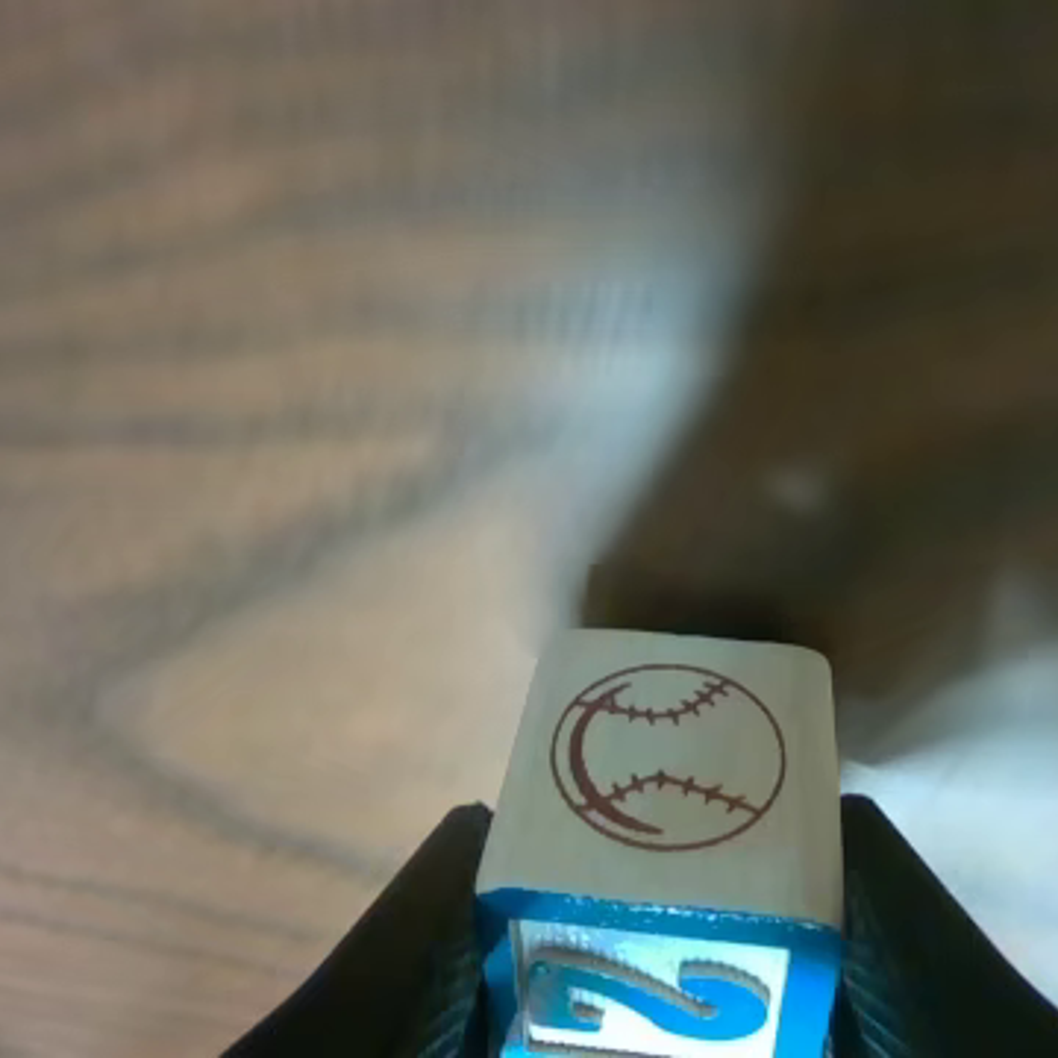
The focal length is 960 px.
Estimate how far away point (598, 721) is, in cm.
8.4
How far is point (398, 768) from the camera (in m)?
0.13
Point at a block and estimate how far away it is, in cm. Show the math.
Pixel: (662, 853)
Edges: (486, 844), (839, 844)
Size in the image = 839 − 486 = 353 px
Real size ≈ 2.8 cm
Depth = focal length × real size / size in the image = 960 × 2.8 / 353 = 7.6 cm
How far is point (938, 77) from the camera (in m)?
0.07
